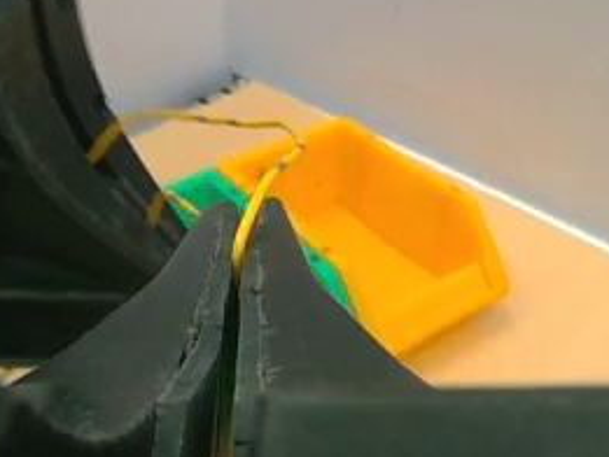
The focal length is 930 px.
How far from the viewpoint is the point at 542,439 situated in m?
0.034

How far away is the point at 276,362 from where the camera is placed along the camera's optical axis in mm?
84

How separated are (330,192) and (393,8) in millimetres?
169

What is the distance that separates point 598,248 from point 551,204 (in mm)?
51

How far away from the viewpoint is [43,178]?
0.214m

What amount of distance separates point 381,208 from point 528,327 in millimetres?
136

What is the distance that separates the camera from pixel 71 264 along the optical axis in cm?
23.7

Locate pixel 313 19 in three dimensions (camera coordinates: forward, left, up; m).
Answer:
(0.838, -0.008, 0.193)

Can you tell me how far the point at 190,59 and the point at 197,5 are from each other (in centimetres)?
5.5

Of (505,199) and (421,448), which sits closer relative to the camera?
(421,448)

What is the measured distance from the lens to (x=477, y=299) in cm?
61.5

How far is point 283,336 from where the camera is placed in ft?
0.299

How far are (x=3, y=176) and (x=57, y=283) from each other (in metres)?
0.036

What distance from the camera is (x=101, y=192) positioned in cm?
23.1

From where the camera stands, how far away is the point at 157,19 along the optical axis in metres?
0.859

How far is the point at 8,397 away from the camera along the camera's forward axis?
36 millimetres

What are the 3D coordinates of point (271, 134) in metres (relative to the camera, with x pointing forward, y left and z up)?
(0.838, 0.030, 0.087)

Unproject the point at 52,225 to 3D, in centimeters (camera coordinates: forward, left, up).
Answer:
(22.6, 6.2, 0.1)

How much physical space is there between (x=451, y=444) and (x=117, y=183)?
0.212 meters
